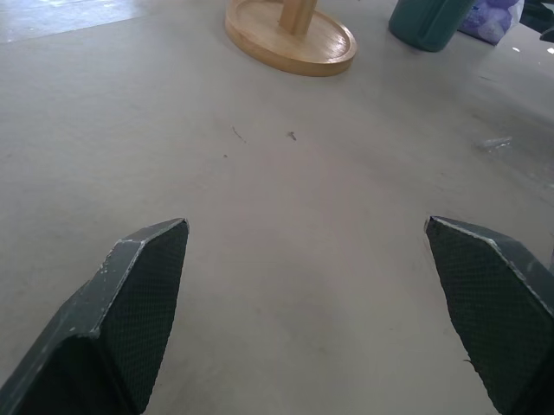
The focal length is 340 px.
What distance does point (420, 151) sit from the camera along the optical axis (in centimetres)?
24.5

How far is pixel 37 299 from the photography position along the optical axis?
4.58 inches

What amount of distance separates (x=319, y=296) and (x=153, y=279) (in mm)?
85

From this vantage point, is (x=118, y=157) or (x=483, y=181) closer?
(x=118, y=157)

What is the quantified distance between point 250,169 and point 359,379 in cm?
11.3

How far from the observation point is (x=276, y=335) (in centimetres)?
12.8

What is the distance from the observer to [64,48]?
0.217 meters

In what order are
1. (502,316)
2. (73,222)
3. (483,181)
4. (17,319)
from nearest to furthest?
1. (502,316)
2. (17,319)
3. (73,222)
4. (483,181)

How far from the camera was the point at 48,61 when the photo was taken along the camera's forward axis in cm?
20.5

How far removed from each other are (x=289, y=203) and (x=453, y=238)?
99 millimetres

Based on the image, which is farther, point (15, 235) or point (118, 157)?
point (118, 157)

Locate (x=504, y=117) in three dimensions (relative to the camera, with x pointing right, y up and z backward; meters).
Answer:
(0.216, 0.088, -0.322)

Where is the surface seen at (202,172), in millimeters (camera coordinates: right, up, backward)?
(-39, 19, -175)

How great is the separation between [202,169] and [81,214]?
6.0 cm

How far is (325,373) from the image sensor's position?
0.123 m

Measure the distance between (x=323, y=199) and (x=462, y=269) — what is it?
0.108 meters

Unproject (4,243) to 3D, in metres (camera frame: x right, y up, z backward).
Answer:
(-0.102, -0.013, -0.126)

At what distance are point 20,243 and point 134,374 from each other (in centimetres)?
9.6

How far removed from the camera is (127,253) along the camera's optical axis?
70mm

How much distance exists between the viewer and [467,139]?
27.6 centimetres

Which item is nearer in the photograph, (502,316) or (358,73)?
(502,316)

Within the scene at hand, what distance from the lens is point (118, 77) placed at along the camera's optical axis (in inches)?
8.28

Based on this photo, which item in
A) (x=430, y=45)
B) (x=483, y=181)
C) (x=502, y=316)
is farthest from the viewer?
(x=430, y=45)
